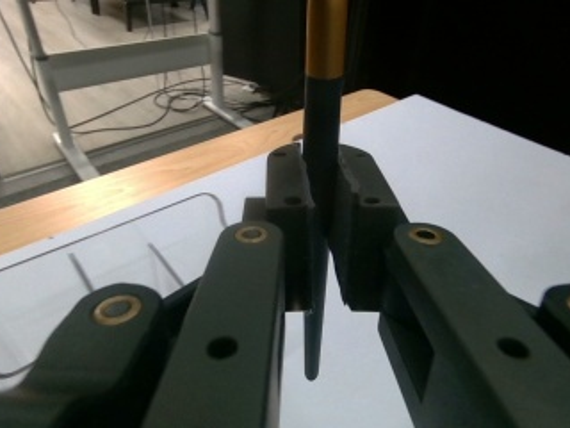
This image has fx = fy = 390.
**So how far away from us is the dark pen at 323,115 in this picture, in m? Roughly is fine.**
I'd say 0.09 meters.

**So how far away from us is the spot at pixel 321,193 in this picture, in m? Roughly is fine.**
I'd say 0.10 meters.

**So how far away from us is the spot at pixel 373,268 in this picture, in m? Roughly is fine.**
I'd say 0.09 meters.

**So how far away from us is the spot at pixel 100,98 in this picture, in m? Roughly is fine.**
I'd say 2.20 meters.

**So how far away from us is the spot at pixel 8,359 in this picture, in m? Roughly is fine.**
I'd say 0.16 meters.

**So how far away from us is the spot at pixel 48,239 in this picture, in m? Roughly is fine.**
I'd say 0.35 meters.

